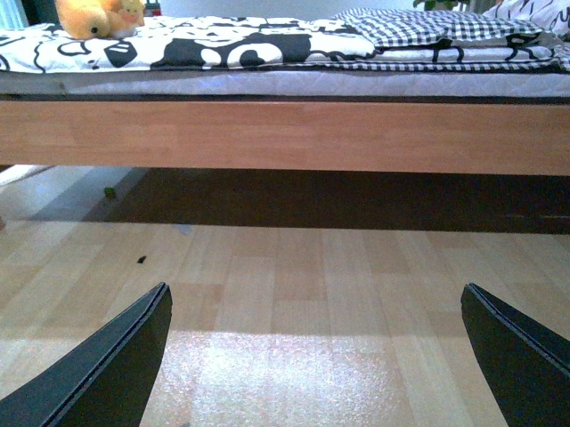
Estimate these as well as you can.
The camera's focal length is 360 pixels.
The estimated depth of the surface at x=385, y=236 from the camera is 1082 millimetres.
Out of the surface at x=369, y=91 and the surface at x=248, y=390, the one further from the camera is the surface at x=369, y=91.
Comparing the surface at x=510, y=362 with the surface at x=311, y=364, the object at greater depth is the surface at x=311, y=364.
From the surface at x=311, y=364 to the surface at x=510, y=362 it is 668 millimetres.
